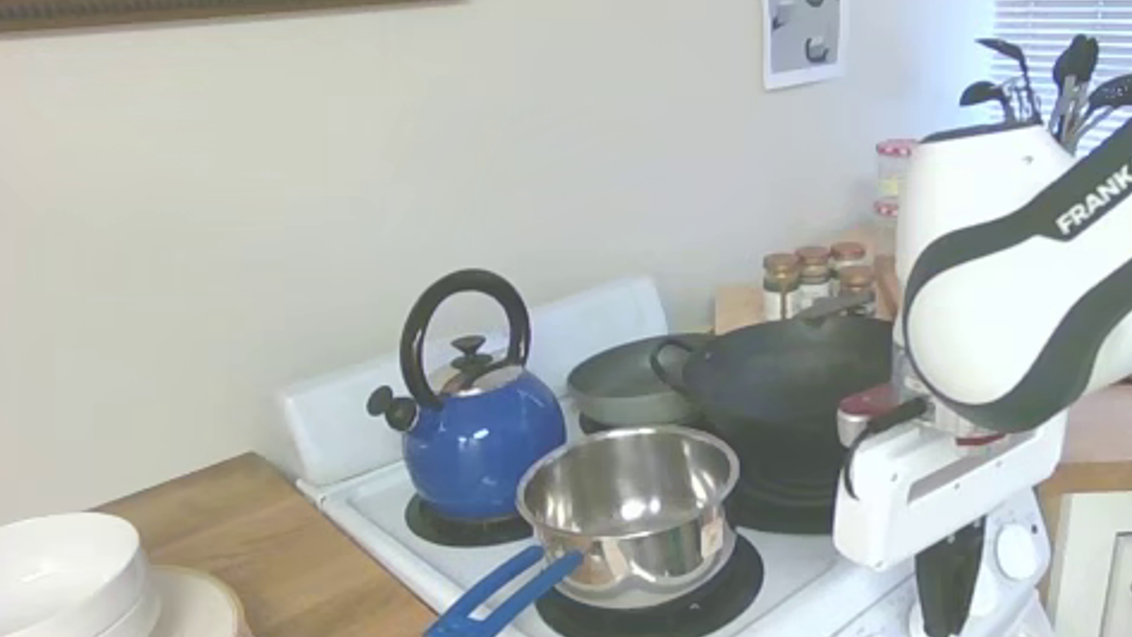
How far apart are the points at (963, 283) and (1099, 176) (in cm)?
7.4
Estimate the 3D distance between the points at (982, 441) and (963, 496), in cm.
4.3
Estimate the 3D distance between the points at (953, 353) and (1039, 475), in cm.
26.4
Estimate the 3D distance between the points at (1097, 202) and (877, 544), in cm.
25.1
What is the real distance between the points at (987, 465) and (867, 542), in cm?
11.0
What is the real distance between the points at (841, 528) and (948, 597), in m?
0.118
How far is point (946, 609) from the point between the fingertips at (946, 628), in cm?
3.3
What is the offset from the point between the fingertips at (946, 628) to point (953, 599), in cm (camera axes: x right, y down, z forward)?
-0.2, -2.6, -2.4
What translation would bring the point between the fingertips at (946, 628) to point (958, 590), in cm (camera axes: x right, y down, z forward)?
0.1, -3.3, -2.4
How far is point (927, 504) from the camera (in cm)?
57.7
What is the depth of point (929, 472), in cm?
57.5
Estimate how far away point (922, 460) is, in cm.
56.2
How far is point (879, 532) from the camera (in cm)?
55.4
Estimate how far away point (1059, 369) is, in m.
0.410
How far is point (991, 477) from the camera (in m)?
0.615
